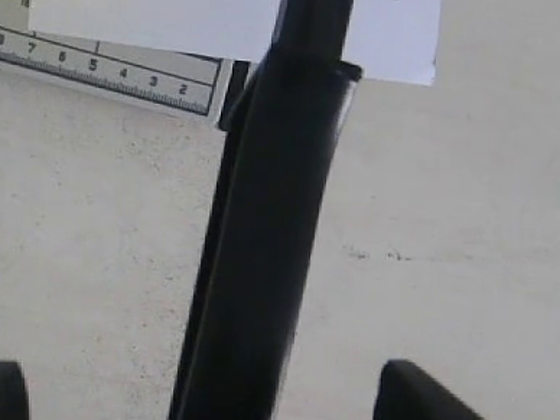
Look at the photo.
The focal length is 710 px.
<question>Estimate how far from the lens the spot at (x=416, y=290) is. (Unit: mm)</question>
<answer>~291 mm.</answer>
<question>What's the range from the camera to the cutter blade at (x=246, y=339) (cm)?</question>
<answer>~9.5 cm.</answer>
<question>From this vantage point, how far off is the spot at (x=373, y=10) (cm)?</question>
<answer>~23.8 cm.</answer>
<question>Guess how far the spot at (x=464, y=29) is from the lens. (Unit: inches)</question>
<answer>~11.0 in.</answer>
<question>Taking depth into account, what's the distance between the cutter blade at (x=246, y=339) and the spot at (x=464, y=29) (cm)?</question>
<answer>~21.7 cm.</answer>
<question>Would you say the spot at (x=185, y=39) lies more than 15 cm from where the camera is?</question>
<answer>Yep.</answer>
